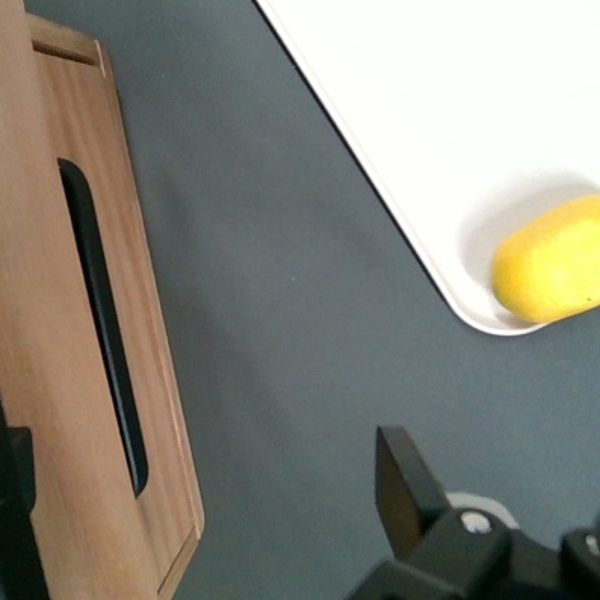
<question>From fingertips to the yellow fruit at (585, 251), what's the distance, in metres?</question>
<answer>about 0.225 metres</answer>
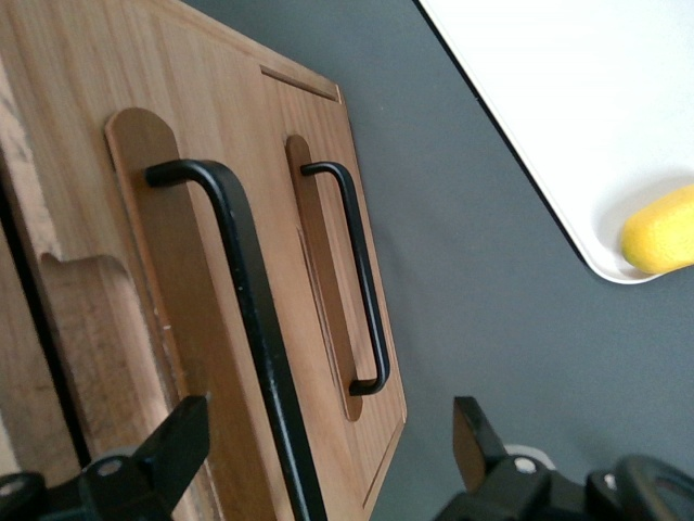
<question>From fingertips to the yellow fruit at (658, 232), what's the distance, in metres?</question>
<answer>about 0.278 metres</answer>
